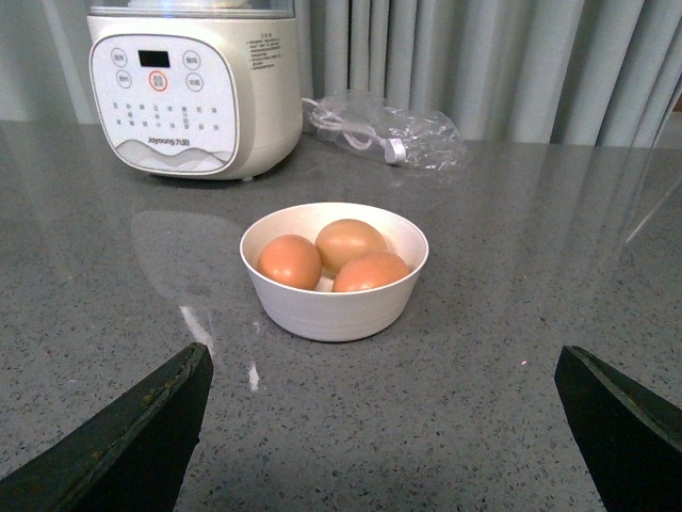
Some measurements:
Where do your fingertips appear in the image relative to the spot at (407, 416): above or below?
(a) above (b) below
a
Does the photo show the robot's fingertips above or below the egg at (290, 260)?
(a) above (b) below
b
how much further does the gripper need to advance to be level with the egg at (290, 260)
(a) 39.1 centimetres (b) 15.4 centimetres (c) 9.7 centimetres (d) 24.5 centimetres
b
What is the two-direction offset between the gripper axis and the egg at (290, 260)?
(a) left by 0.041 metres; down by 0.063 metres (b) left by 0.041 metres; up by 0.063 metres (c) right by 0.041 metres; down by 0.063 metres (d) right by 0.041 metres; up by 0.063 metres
a
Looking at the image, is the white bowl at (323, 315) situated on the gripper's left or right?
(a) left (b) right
a
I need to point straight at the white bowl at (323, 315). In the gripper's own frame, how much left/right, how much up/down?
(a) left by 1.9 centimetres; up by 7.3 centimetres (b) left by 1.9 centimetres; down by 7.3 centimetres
b
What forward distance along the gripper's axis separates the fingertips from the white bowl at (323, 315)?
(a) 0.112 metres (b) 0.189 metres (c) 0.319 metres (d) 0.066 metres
a
